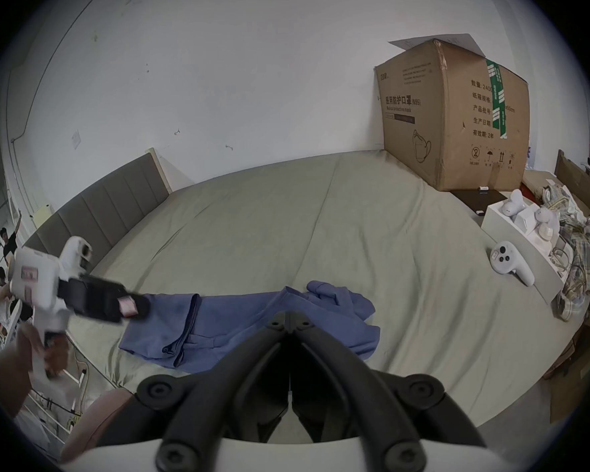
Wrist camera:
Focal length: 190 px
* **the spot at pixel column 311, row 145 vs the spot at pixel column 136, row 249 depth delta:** 17.0 inches.
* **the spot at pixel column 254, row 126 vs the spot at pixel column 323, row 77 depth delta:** 7.4 inches.
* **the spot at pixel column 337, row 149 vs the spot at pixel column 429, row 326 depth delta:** 31.5 inches.
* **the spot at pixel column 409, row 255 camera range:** 12.9 inches.
